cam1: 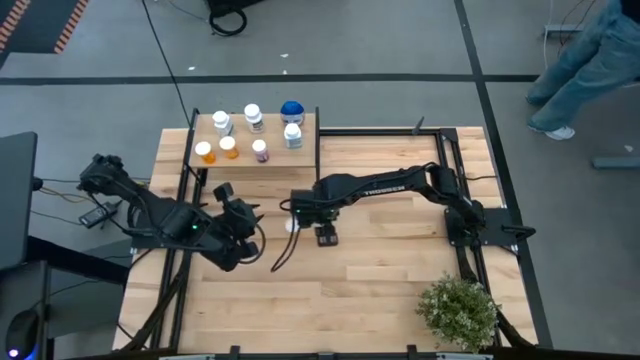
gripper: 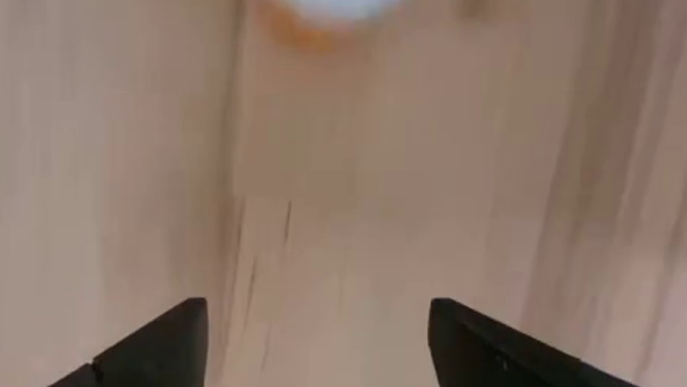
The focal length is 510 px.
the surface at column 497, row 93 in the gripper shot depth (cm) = 18.6
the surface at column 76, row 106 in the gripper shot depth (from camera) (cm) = 16.7
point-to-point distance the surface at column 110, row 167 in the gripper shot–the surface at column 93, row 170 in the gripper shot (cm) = 0.6
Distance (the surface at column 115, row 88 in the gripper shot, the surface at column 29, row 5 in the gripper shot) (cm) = 3.9
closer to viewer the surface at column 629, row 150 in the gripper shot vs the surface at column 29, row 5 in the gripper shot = surface at column 29, row 5 in the gripper shot
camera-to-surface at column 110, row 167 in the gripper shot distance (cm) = 17.1
